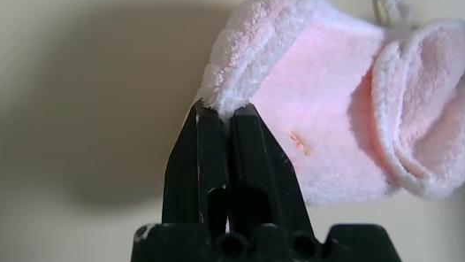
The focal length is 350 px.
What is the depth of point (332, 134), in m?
0.193
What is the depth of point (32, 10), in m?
0.151
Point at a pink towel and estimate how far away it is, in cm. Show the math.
Position in the image: (369, 105)
Opposite edges: (339, 11), (339, 202)
Size in pixels = 202 - 11 = 191 px
Real size: about 11.0 cm
Depth = focal length * real size / size in pixels = 350 * 11.0 / 191 = 20.2 cm
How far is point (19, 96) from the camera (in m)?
0.142
